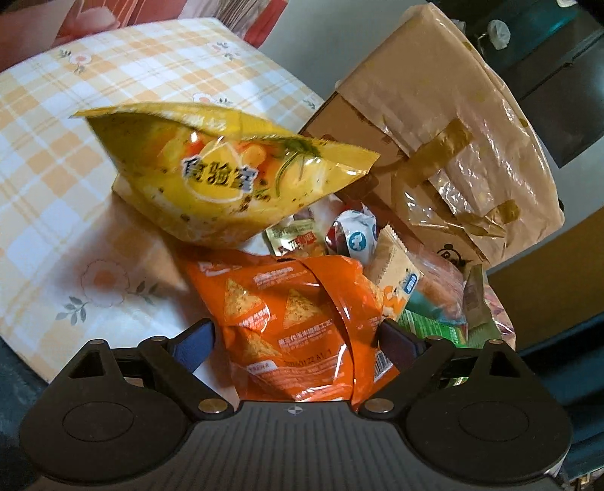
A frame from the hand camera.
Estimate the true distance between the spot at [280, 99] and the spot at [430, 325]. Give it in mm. Best guess: 345 millimeters.
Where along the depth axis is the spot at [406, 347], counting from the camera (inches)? 4.2 inches or so.
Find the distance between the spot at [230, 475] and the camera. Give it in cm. The depth is 3.8 centimeters.
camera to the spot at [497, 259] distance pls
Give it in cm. 29.6 centimeters, roughly.
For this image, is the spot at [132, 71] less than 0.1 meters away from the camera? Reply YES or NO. NO
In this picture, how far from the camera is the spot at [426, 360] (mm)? The spot at [426, 360] sits about 78 millimeters away.
